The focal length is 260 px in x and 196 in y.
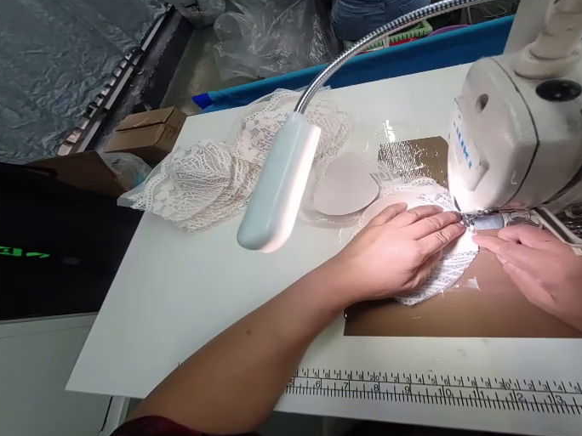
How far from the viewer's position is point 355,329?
27.0 cm

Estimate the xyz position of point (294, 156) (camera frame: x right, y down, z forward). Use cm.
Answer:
(0.2, -3.7, 11.7)

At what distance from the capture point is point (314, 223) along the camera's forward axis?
1.062ft

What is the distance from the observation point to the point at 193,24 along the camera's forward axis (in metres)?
2.25

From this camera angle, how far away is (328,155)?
13.63 inches

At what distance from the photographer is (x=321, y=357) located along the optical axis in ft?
0.91

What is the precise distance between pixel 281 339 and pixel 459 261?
18.3cm

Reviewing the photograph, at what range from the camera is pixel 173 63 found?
2.15 metres

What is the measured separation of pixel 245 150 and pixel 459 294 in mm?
332

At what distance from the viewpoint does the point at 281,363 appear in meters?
0.25

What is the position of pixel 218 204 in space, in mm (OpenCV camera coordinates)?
(-93, -30, 383)

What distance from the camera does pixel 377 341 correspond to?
25.7cm

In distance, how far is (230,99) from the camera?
551 mm

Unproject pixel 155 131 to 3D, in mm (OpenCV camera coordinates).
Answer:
(-760, -673, 1603)

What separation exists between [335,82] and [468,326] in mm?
465
